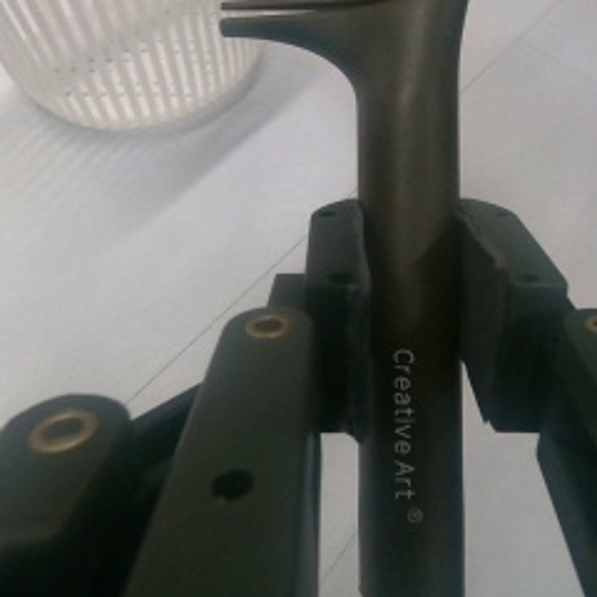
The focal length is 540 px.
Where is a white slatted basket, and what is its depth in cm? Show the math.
Position in the image: (123, 63)
Opposite edges: (6, 64), (254, 64)
Size in pixels = 254 - 6 = 248 px
Physical size ~ 10.7 cm
Depth = focal length * physical size / size in pixels = 540 * 10.7 / 248 = 23.3 cm
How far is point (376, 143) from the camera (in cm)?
9.6
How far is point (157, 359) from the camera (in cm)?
20.3
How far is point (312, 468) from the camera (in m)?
0.06
